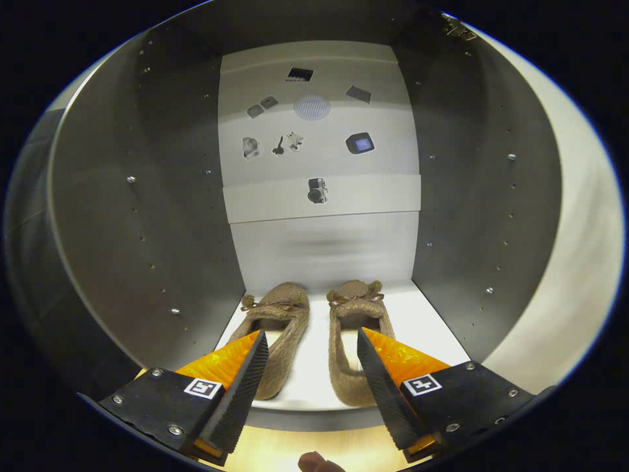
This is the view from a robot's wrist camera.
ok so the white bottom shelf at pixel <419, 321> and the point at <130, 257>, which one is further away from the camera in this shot The white bottom shelf at pixel <419, 321>
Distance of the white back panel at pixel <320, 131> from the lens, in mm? About 311 mm
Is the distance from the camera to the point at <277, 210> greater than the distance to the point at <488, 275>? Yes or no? Yes
